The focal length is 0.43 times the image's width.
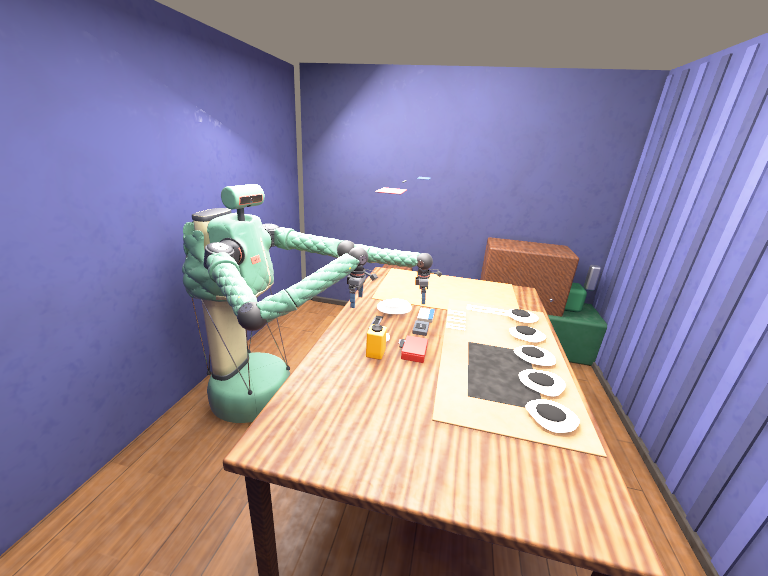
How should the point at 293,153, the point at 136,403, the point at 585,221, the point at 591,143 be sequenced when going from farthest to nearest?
the point at 293,153 → the point at 585,221 → the point at 591,143 → the point at 136,403

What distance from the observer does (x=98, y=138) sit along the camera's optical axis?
1.59m

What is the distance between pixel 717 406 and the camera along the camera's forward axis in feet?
5.34

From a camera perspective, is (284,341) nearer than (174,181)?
No

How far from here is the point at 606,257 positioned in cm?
304.0

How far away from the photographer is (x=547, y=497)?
3.381 feet

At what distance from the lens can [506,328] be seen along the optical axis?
1.97 meters

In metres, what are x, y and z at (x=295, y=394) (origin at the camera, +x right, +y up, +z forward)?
(-0.355, -0.427, 1.377)

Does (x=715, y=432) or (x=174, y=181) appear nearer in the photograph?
(x=715, y=432)

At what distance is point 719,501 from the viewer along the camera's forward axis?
5.104 ft

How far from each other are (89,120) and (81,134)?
0.258 feet

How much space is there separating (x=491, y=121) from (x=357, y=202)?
1376mm

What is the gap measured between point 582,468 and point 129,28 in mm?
2695

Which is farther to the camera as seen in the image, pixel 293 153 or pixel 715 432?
pixel 293 153

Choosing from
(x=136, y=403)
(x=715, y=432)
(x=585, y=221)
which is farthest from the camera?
(x=585, y=221)

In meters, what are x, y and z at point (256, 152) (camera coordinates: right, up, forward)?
(-1.037, 1.102, 2.792)

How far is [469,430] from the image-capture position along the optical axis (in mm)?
1256

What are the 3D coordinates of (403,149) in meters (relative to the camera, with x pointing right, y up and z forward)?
(0.176, 1.247, 3.092)

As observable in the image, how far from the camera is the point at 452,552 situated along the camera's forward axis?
1.57 m

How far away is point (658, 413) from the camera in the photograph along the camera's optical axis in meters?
2.06

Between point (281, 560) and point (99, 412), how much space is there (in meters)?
1.21

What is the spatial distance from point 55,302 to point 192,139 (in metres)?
1.19

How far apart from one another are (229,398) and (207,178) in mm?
1446
